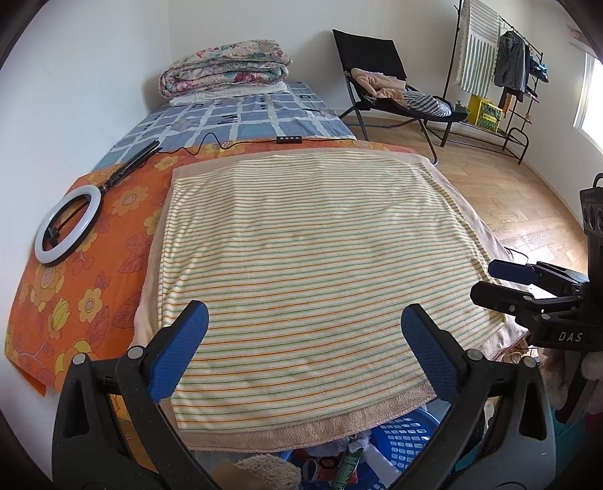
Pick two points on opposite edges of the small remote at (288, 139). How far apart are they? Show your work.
Physical size ≈ 6.9 cm
Endpoints: (276, 140), (302, 139)
Apparent size = √((302 − 276)² + (140 − 139)²) = 26 px
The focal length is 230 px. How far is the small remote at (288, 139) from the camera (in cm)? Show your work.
Distance from the camera = focal length × physical size ÷ apparent size = 230 × 6.9 ÷ 26 = 61.0 cm
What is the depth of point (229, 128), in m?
0.725
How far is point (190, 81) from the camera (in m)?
0.937
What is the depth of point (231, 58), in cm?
89.3
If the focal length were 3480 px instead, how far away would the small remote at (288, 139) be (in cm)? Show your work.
Distance from the camera = focal length × physical size ÷ apparent size = 3480 × 6.9 ÷ 26 = 923.5 cm
